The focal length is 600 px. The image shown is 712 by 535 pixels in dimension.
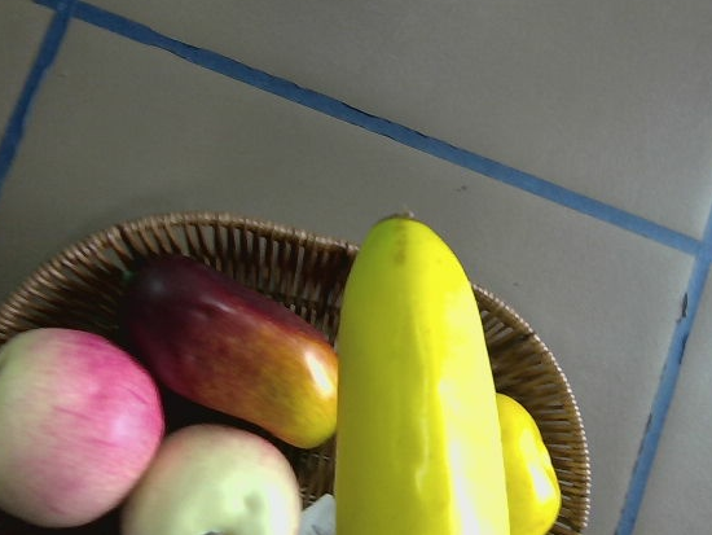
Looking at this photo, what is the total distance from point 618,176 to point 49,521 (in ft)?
1.138

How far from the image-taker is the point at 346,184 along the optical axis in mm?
345

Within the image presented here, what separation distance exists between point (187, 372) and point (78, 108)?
166mm

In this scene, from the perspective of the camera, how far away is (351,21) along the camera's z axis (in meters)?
0.349

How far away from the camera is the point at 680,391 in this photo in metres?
0.365

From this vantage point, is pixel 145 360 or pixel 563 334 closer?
pixel 145 360

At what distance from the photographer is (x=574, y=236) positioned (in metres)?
0.360

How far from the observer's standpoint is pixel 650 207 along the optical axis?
36.6cm

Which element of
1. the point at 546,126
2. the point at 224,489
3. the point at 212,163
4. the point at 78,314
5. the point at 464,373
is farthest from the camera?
the point at 546,126

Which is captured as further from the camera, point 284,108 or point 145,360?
point 284,108

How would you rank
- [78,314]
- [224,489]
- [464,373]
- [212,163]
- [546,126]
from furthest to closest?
[546,126] > [212,163] > [78,314] > [224,489] > [464,373]

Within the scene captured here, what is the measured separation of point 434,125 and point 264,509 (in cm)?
22.7

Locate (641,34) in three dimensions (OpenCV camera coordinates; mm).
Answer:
(177, -145, 371)

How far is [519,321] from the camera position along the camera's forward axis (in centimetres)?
30.7

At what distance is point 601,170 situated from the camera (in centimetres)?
36.3

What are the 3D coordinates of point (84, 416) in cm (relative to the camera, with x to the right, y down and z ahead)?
(-10.9, 6.0, 24.2)

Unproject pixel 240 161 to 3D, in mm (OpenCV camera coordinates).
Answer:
(-65, -60, 338)

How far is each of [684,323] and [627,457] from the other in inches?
3.52

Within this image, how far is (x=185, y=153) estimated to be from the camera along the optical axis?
0.335 metres

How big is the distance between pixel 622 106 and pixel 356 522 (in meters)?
0.333

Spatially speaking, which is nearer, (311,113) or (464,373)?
(464,373)

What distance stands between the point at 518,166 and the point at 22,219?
28.1 cm

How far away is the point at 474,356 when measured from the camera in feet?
0.432
